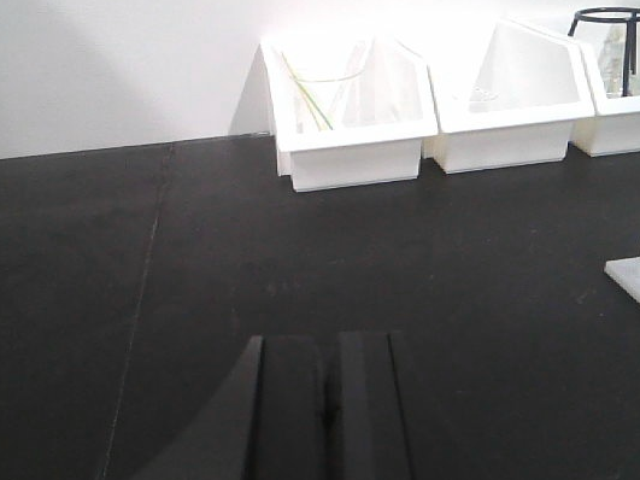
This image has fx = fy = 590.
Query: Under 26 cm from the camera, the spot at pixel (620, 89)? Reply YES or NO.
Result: NO
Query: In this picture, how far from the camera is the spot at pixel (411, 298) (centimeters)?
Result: 43.1 cm from the camera.
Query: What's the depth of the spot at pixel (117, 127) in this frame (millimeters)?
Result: Roughly 763 mm from the viewpoint.
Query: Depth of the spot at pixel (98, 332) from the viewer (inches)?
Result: That's 16.5 in.
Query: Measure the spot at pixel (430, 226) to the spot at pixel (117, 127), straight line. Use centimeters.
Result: 45.0 cm
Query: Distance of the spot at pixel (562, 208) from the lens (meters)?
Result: It's about 0.537 m away.
